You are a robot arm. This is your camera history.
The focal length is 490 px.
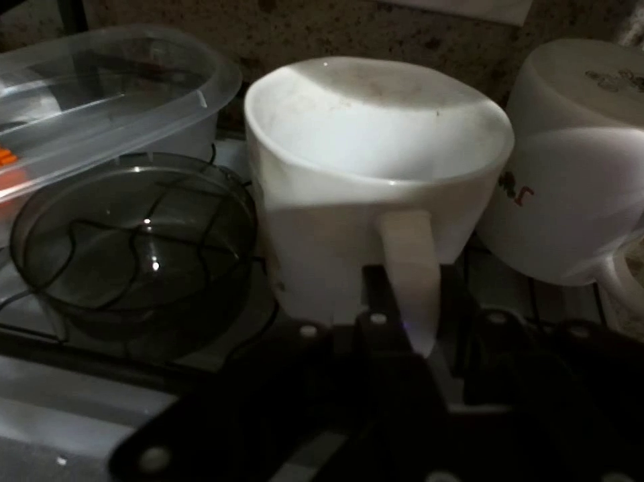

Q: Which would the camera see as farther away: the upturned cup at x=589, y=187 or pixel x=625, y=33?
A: My answer is pixel x=625, y=33.
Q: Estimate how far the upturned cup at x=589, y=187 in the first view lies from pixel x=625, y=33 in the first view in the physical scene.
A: Roughly 148 millimeters.
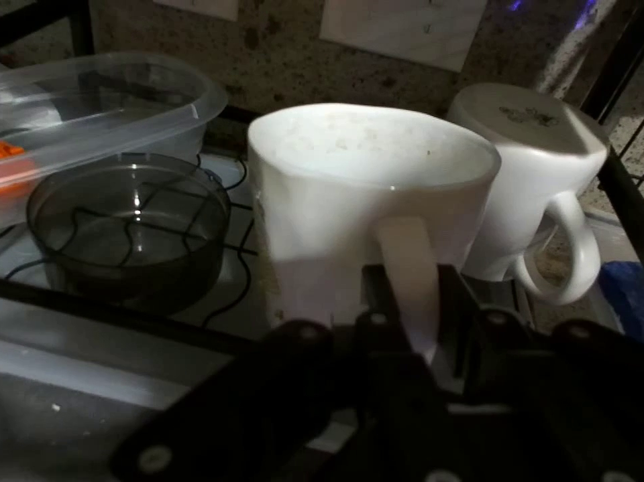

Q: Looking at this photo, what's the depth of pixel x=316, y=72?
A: Estimated at 405 millimeters.
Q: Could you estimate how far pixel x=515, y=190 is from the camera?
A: About 285 millimeters.
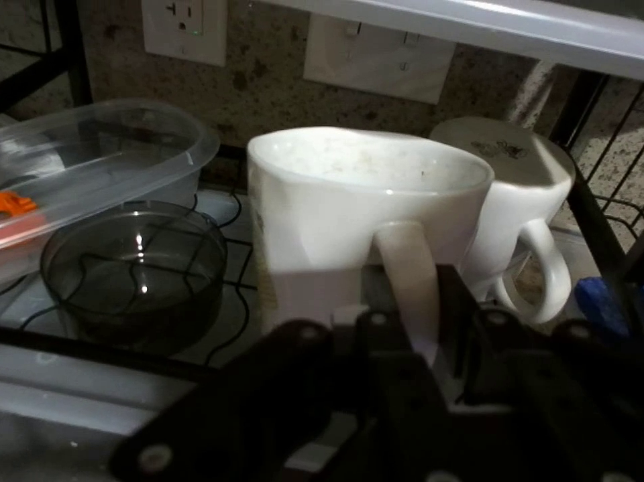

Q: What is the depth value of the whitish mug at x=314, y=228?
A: About 169 millimeters.
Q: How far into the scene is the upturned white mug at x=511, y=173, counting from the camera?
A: Approximately 304 millimeters.
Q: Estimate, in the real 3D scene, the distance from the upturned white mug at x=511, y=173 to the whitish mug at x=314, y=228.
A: Looks like 184 millimeters.
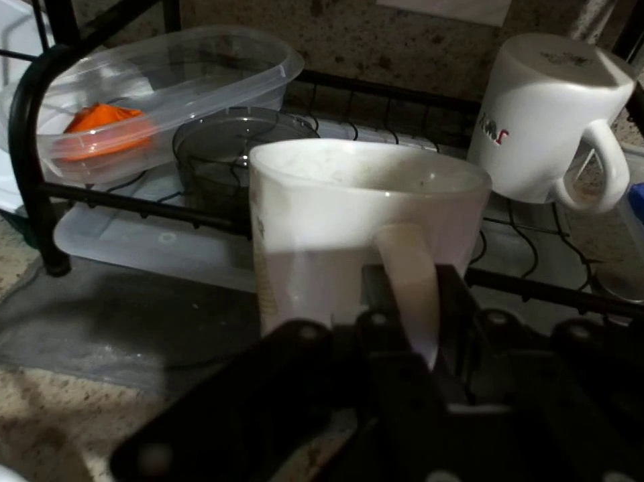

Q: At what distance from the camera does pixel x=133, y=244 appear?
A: It's roughly 334 millimeters from the lens.
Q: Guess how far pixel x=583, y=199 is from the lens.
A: Pixel x=583, y=199 sits about 372 millimeters away.
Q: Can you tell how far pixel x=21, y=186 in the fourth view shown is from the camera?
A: The camera is 309 millimeters from pixel x=21, y=186 in the fourth view shown.
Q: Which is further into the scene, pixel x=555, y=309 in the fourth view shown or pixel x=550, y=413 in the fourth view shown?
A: Pixel x=555, y=309 in the fourth view shown is the farther one.
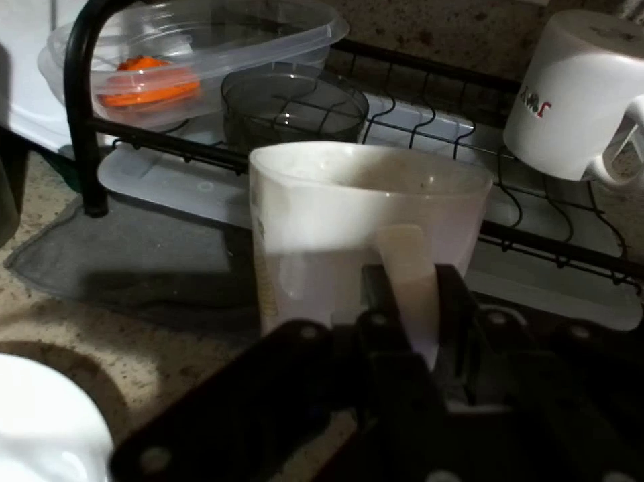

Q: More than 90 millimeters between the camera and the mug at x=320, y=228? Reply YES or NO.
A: YES
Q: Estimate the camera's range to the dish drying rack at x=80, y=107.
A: The depth is 310 millimeters.
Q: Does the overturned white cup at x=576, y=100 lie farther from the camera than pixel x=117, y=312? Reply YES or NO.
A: YES
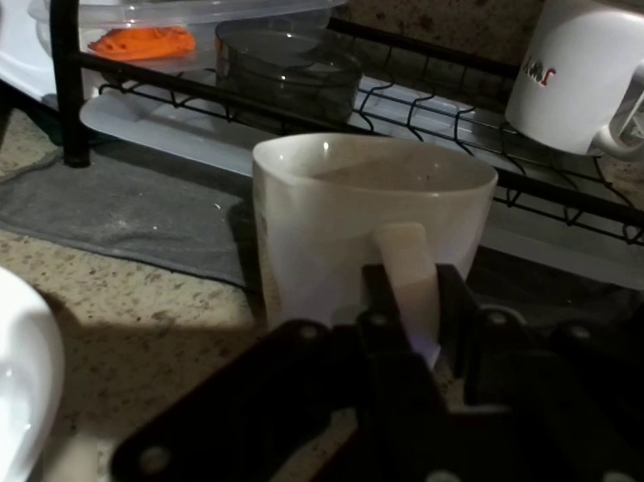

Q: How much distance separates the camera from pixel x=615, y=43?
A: Pixel x=615, y=43 sits about 332 millimeters away.
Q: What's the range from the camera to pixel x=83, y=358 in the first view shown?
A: It's 191 millimeters away.
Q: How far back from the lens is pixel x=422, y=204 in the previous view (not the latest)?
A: Roughly 162 millimeters.
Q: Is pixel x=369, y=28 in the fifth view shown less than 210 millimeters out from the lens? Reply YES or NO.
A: NO
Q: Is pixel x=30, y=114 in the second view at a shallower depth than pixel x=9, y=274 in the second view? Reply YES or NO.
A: NO
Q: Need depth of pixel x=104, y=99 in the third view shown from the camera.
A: The camera is 445 millimeters from pixel x=104, y=99 in the third view shown.
